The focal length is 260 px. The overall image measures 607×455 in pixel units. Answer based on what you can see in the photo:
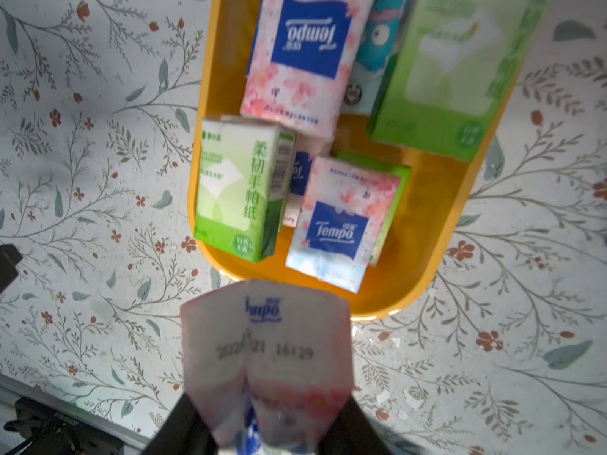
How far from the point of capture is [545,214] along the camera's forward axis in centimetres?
21.0

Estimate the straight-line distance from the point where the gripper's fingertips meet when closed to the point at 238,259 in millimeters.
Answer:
110

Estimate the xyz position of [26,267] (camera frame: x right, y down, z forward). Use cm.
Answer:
(-36.9, 5.0, 29.3)

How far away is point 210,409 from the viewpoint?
5.9 centimetres

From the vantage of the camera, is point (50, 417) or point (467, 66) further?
point (50, 417)

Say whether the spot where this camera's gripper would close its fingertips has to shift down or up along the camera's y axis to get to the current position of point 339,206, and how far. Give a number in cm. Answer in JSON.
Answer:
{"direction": "up", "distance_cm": 6.1}

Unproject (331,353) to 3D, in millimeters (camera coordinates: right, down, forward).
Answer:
(6, 30, 67)

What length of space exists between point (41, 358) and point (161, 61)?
41.9 centimetres

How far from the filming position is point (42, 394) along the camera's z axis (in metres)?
0.339

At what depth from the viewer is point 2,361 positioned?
0.340 meters

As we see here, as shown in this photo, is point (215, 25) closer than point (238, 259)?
Yes

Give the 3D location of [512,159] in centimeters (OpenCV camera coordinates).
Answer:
(14.7, -4.5, 20.4)

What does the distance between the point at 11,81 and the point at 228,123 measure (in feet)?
1.038

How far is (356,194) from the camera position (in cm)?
16.0

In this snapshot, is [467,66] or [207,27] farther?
[207,27]

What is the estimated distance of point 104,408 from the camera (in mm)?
324

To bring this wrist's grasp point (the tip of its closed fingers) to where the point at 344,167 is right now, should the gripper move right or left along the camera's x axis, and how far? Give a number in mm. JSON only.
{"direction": "right", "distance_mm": 36}

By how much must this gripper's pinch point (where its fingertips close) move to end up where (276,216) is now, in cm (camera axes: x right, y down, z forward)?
(-0.6, -5.6, 6.8)

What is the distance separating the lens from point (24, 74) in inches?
9.33

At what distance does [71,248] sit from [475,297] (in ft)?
1.391

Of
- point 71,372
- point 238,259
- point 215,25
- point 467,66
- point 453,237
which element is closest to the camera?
point 467,66

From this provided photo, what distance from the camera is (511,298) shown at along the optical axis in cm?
22.6

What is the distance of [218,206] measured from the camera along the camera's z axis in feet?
0.491

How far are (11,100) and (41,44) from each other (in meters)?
0.075

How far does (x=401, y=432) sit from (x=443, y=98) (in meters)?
0.279

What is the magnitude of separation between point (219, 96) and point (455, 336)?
0.260 m

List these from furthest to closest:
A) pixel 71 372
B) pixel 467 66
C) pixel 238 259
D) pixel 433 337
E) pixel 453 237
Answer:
pixel 71 372 > pixel 433 337 > pixel 453 237 > pixel 238 259 > pixel 467 66
